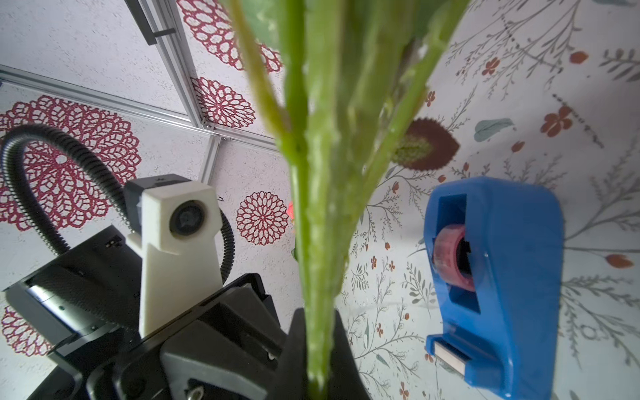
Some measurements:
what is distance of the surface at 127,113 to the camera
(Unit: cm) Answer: Roughly 69.0 cm.
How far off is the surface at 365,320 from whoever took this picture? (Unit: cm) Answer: 31.7 cm from the camera.
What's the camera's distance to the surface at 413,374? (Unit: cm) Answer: 21.5 cm or so.
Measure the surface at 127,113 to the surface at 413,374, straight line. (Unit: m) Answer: Roughly 0.920 m.
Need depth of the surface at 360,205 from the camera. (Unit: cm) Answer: Around 6.2 cm.
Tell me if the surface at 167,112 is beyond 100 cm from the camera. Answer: nope
